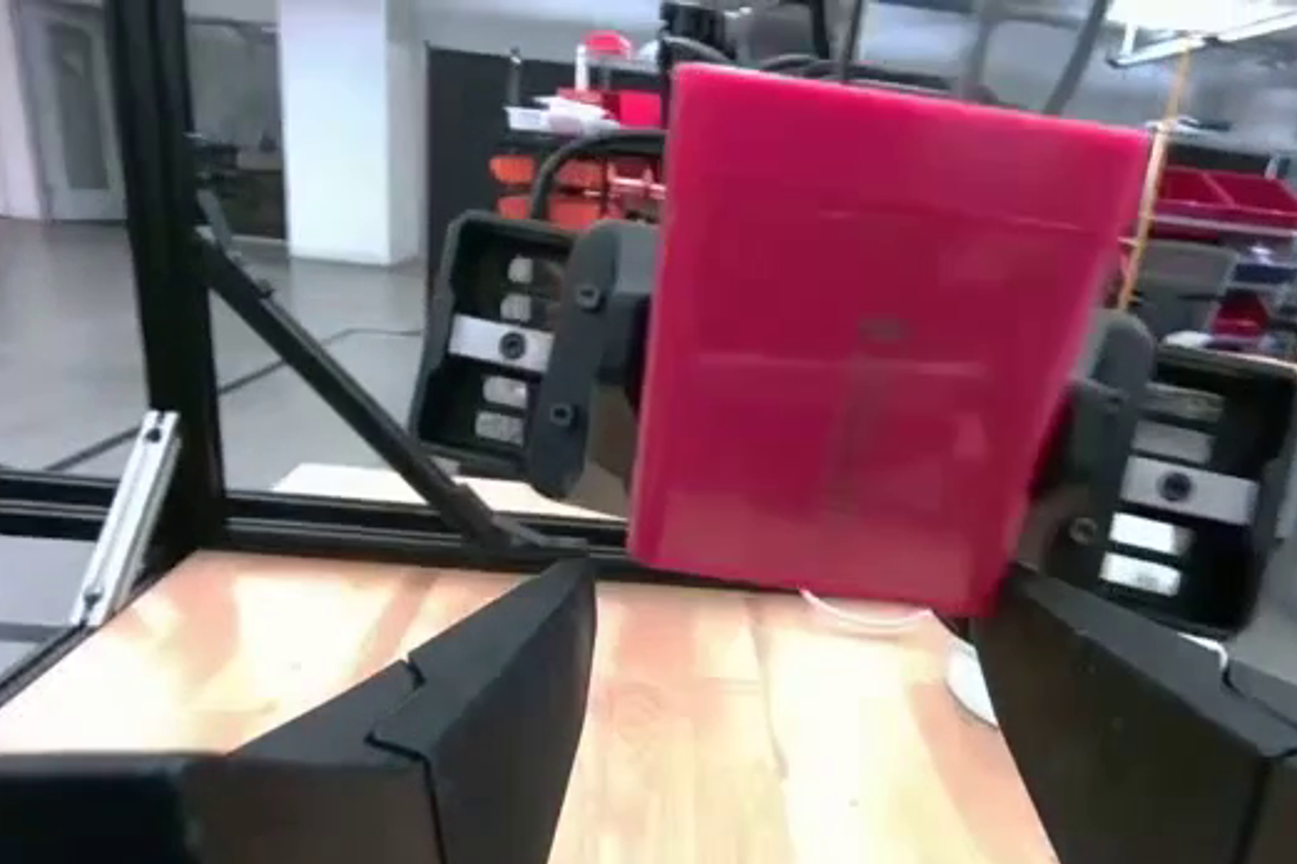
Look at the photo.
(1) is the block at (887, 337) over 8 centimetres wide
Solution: nope
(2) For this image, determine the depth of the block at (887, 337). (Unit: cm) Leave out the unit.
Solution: 8.3
